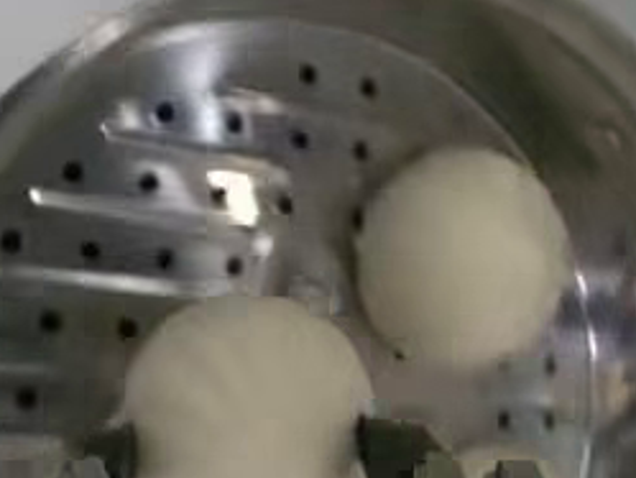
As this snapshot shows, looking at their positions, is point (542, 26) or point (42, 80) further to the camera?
point (542, 26)

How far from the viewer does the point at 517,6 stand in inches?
9.89

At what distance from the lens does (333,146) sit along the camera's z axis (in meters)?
0.298

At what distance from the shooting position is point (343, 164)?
0.300m

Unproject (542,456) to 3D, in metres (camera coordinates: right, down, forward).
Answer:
(0.088, 0.087, 0.347)

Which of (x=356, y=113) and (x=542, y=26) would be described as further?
(x=356, y=113)

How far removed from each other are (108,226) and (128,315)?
0.029 meters

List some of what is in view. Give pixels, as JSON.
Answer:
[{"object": "off-white round bun", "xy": [251, 405]}]

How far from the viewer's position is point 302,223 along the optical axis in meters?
0.293

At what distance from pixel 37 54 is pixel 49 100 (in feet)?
0.661

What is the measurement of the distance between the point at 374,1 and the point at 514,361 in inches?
6.06

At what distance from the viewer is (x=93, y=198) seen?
0.832 ft

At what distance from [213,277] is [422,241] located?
70mm

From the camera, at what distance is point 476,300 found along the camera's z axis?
0.282m

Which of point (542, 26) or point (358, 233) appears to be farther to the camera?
point (358, 233)

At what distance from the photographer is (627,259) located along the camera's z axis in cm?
33.0

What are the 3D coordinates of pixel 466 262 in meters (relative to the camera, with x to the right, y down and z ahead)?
(0.047, 0.008, 0.281)

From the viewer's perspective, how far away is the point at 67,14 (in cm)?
39.4
